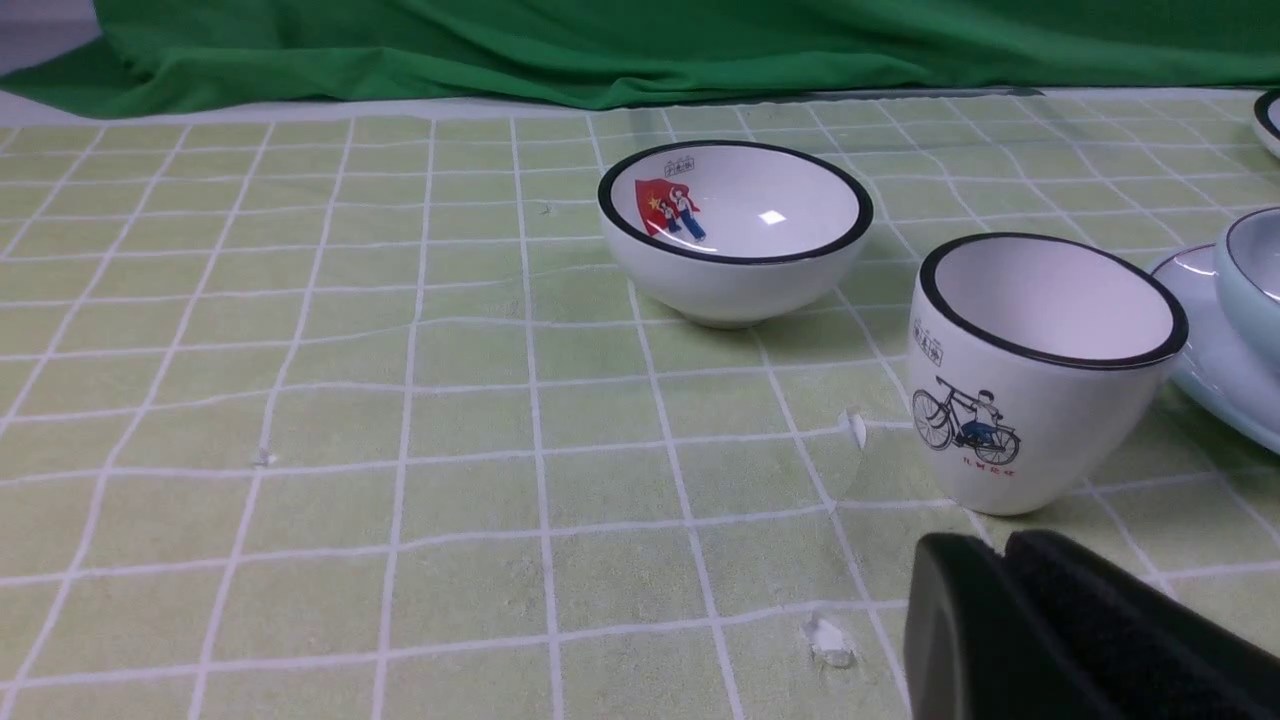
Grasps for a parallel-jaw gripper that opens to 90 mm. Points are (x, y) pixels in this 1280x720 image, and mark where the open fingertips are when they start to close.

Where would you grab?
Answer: [[883, 326], [1176, 414]]

